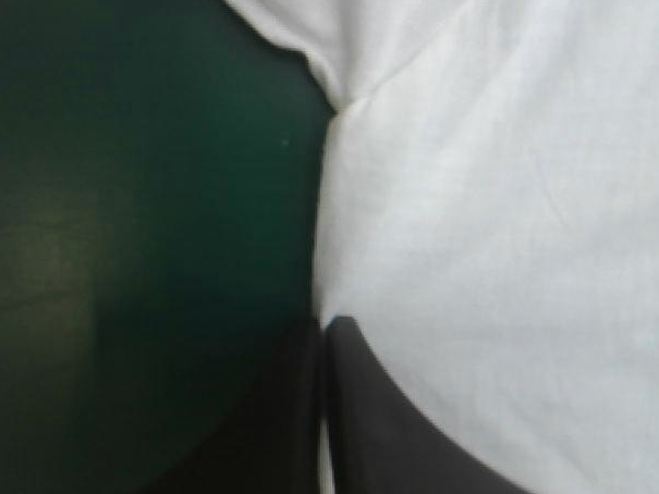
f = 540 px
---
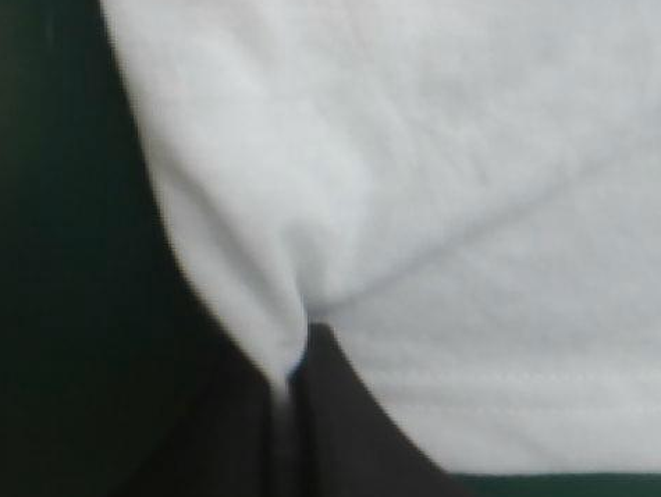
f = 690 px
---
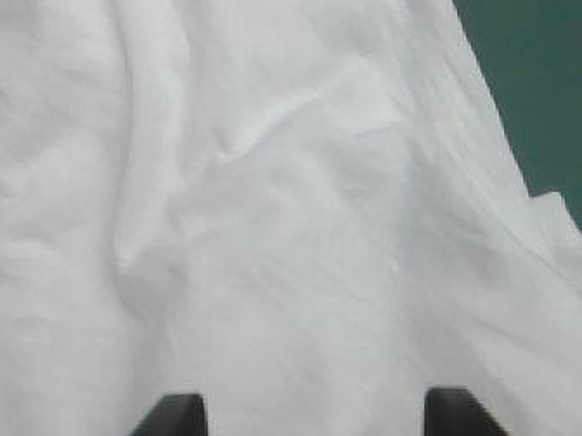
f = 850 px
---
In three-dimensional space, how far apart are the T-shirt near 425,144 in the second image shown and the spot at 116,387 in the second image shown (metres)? 0.061 m.
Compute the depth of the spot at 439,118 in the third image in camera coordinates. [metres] 0.273 m.
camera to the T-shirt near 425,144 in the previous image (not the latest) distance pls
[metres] 0.102 m.
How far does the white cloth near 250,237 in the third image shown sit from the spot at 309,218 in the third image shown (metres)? 0.019 m.
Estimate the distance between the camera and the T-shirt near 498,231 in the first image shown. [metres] 0.124 m.
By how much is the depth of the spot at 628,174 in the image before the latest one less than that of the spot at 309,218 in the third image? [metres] 0.147 m.
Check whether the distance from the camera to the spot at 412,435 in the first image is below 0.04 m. No.
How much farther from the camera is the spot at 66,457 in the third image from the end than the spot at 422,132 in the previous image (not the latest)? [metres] 0.023 m.
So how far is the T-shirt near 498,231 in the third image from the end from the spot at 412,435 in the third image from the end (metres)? 0.064 m.
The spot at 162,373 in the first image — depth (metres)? 0.122 m.
